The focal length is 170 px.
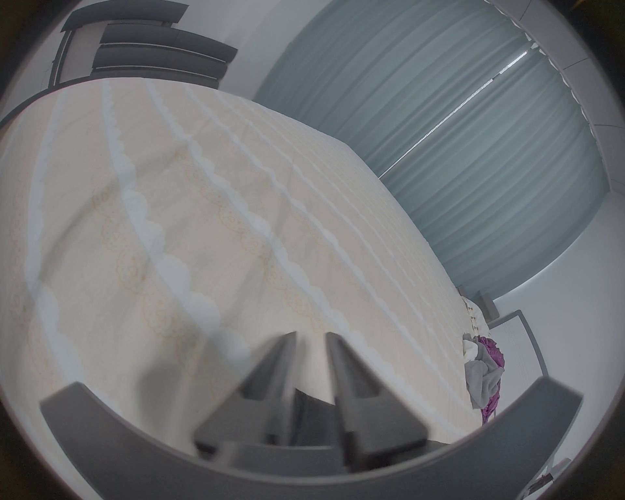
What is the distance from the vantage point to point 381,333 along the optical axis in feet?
0.568

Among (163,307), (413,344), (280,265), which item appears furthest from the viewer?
(413,344)

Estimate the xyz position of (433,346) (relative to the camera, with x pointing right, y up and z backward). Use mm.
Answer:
(232, -184, -251)

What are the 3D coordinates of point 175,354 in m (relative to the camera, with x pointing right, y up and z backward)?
(-0.067, -0.051, -0.061)

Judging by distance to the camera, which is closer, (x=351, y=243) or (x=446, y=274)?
(x=351, y=243)

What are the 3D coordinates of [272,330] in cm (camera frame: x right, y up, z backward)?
(-2.5, -5.3, -10.3)

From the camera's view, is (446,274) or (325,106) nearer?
(446,274)

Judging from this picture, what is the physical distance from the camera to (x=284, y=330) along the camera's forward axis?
108 mm

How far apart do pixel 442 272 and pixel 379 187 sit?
0.595 meters

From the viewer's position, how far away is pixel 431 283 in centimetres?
45.9

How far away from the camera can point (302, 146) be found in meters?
0.364

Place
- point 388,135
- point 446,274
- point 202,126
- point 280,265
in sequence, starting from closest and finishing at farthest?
point 280,265
point 202,126
point 446,274
point 388,135

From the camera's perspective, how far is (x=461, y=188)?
1004 mm

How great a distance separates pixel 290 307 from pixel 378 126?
5.102ft

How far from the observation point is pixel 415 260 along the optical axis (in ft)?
1.505

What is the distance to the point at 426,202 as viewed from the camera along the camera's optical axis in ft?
3.919

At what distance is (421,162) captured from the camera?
1.089 meters

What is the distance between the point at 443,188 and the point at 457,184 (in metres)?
0.118

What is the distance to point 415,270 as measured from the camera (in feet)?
1.321

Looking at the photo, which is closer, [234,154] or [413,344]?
[234,154]

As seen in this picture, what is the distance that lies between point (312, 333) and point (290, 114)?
1943 millimetres

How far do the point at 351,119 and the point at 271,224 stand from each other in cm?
154.9

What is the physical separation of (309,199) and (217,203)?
0.132 m
